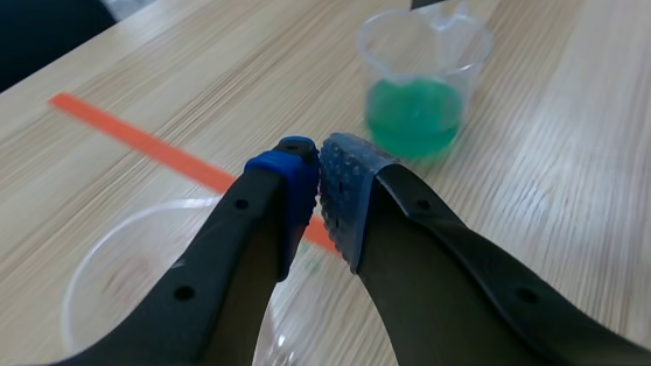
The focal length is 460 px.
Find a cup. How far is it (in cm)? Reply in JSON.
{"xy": [425, 55], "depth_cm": 38.3}
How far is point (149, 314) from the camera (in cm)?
6.3
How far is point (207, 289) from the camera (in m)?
0.068
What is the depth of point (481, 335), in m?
0.067
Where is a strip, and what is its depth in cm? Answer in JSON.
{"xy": [155, 148], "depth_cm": 39.8}
